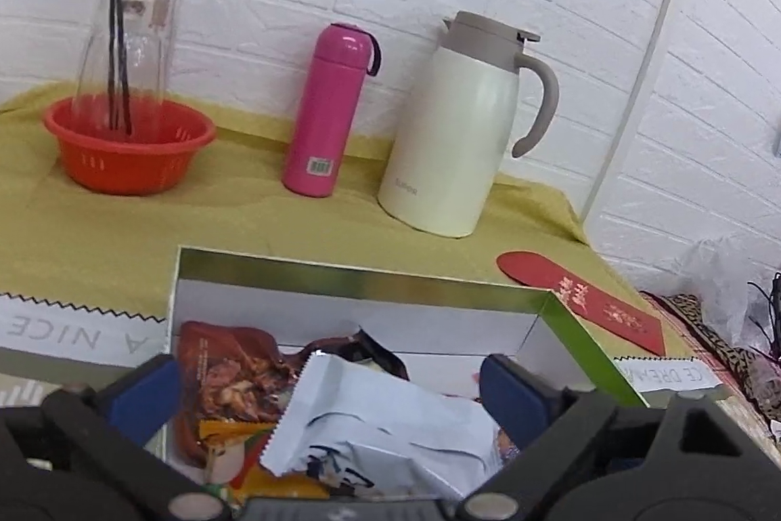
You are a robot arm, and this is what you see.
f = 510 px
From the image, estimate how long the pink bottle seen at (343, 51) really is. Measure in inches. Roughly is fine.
8 in, roughly.
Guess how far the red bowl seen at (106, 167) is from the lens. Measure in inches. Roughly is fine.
17 in.
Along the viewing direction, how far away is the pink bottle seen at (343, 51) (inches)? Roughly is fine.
I'd say 20 in.
